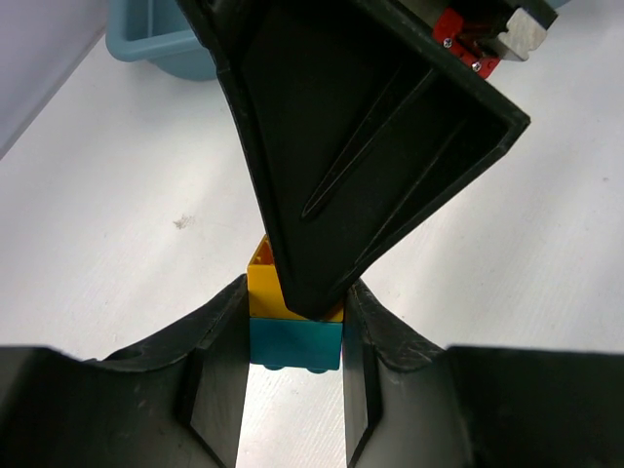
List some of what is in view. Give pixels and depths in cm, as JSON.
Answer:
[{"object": "cyan lego", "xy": [294, 343], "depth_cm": 12.9}, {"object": "tray", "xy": [147, 44], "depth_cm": 35.8}]

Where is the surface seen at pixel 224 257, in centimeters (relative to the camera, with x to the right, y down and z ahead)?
(-8.5, 1.8, 38.9)

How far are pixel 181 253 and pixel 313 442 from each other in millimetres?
222

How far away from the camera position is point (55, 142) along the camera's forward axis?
46.0 cm

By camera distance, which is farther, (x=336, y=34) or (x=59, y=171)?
(x=59, y=171)

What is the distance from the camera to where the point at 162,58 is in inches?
15.51

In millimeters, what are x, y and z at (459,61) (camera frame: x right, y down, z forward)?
(30, -35, 73)

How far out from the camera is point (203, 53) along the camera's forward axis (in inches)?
15.26

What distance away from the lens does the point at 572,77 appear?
390 millimetres

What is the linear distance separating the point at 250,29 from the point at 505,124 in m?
0.056

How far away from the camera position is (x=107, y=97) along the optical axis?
0.467 meters

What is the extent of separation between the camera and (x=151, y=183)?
425 millimetres

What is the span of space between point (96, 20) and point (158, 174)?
0.255 m

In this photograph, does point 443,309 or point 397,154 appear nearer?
point 397,154

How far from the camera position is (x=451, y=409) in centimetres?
3.8

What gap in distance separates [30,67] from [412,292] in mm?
528

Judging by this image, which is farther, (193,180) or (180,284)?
(193,180)

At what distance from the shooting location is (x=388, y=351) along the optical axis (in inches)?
3.01
